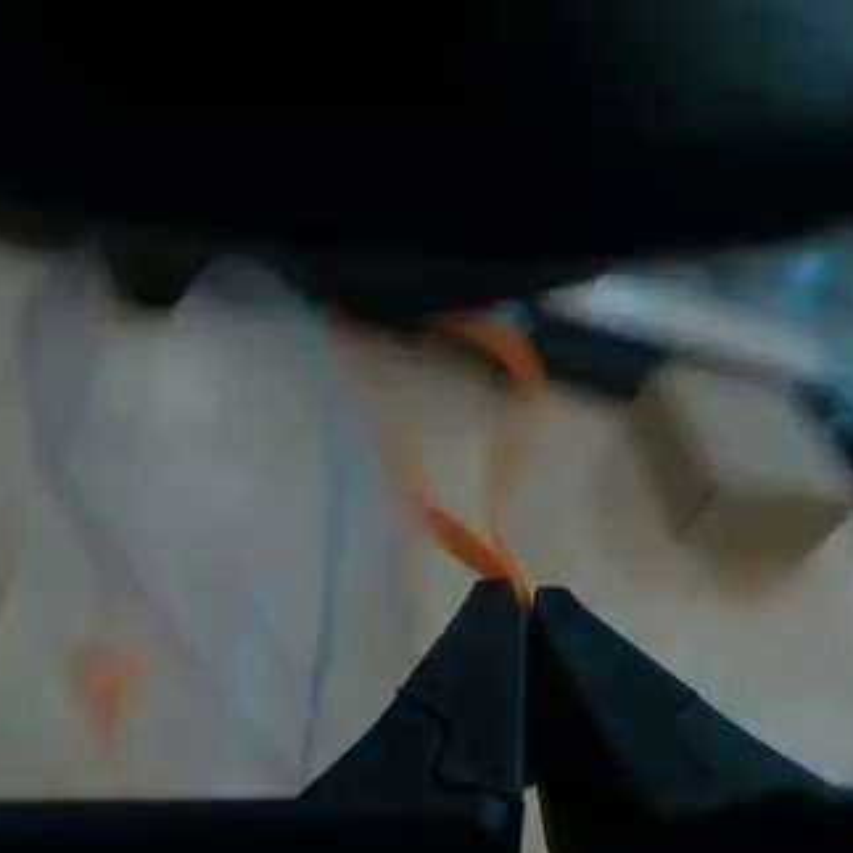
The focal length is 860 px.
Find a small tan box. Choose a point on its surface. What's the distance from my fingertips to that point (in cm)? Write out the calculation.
Where the fingertips would meet: at (515, 623), depth ≈ 10.9 cm
Small tan box: at (748, 471), depth ≈ 48.9 cm
Ahead = object depth − fingertip depth = 48.9 − 10.9 = 38.0 cm
Right of the fingertips ≈ 17.1 cm
Down from the fingertips ≈ -2.3 cm
Distance = √(ahead² + right² + down²) = √(38.0² + 17.1² + (-2.3)²) = 41.7 cm
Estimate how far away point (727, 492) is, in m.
0.477
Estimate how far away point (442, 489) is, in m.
0.465
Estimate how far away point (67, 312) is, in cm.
45.8
